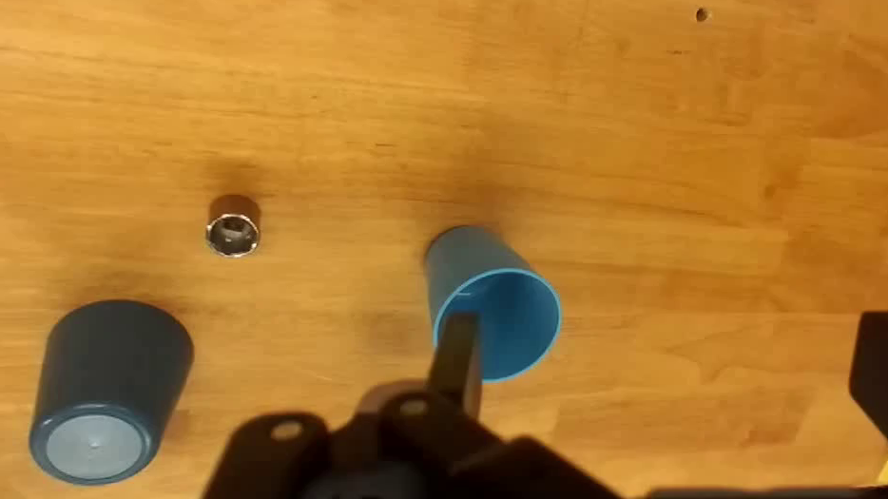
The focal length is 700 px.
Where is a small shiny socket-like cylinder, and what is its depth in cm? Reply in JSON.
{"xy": [234, 219], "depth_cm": 37.6}
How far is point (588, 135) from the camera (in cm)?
45.3
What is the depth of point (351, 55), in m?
0.385
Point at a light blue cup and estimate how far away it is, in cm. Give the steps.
Pixel: (521, 318)
Endpoints: (426, 255), (542, 356)
Size in pixels = sqrt((542 - 426)^2 + (356 - 255)^2) = 154 px
True size ≈ 9.7 cm
Distance from the camera = focal length * true size / size in pixels = 700 * 9.7 / 154 = 44.1 cm
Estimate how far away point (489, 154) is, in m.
0.437
